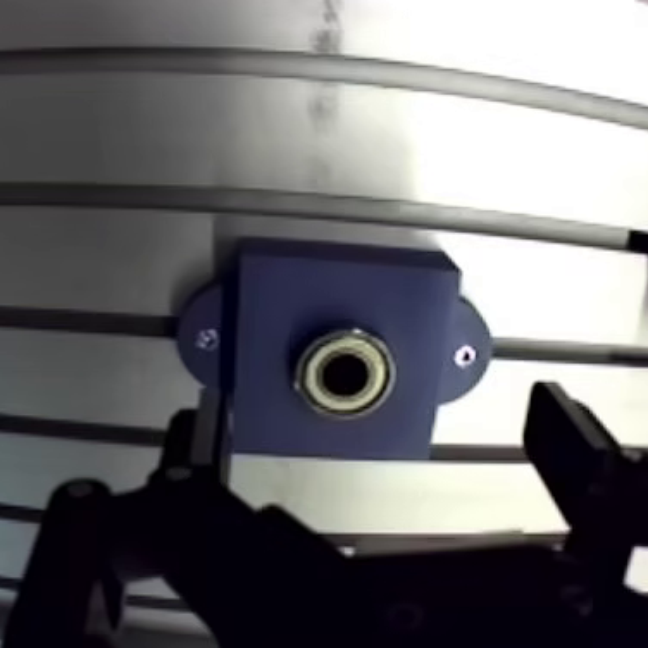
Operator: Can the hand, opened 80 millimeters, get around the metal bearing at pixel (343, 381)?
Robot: Yes.
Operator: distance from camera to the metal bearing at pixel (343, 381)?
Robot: Around 0.230 meters.
